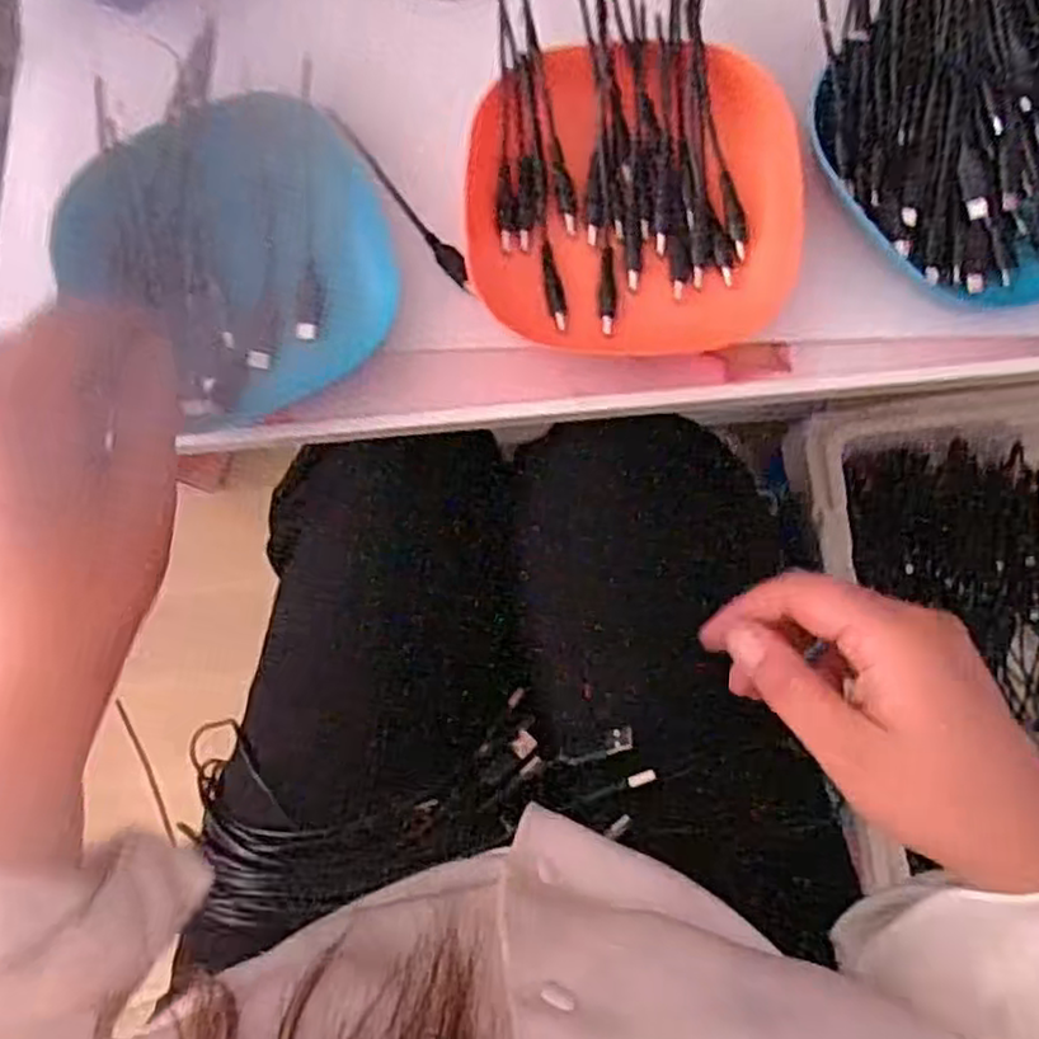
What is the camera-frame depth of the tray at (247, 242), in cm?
38.0
